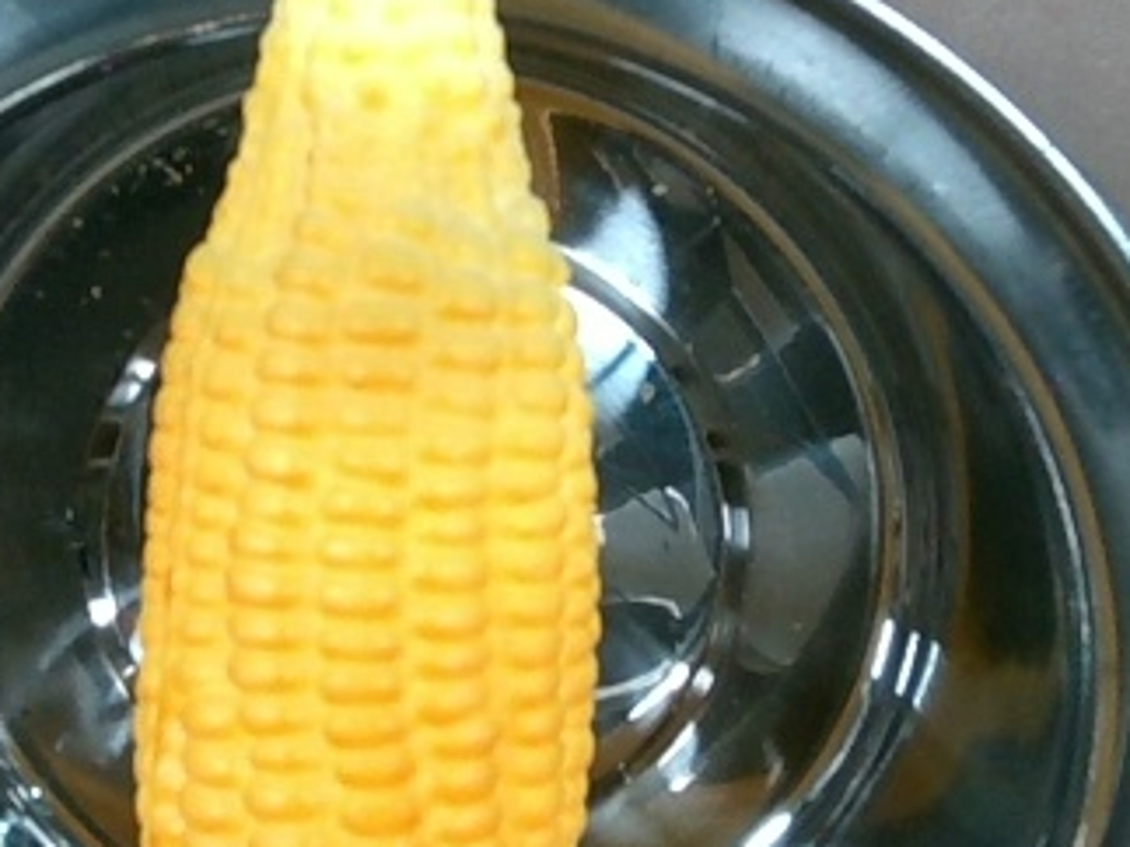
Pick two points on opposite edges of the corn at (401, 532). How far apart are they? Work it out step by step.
Physical size ≈ 4.2 cm
Edge pixels: (145, 532), (596, 532)
Size in pixels = 596 − 145 = 451 px
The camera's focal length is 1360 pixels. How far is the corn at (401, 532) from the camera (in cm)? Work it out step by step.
Depth = focal length × physical size ÷ size in pixels = 1360 × 4.2 ÷ 451 = 12.7 cm
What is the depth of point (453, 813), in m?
0.121
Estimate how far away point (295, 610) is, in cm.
12.0
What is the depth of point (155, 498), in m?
0.128
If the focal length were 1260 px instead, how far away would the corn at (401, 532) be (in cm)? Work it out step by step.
Depth = focal length × physical size ÷ size in pixels = 1260 × 4.2 ÷ 451 = 11.7 cm
